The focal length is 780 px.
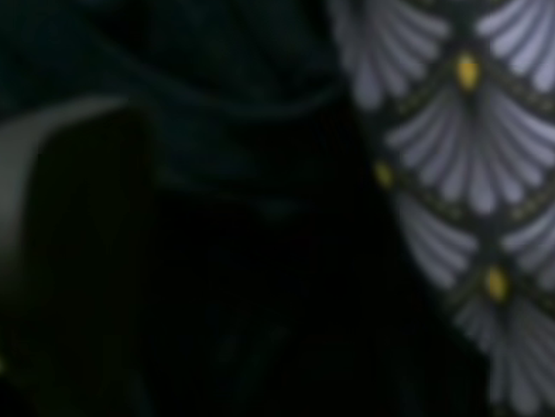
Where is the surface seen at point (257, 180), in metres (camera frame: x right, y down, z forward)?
(-0.003, -0.005, 0.141)

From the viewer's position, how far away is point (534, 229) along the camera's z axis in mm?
139

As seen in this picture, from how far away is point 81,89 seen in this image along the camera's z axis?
156mm

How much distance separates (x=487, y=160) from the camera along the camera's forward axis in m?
0.140

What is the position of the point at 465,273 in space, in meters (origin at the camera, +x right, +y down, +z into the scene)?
(0.036, 0.012, 0.145)

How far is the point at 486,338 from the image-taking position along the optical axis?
145 mm

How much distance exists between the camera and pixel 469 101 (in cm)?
14.0

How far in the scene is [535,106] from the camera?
0.444 ft

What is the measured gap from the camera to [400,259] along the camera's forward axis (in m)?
0.147

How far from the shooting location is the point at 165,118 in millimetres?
149

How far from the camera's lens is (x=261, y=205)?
14.2 centimetres

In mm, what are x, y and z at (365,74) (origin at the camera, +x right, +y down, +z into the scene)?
(17, -26, 147)

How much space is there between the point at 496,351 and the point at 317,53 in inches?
2.59
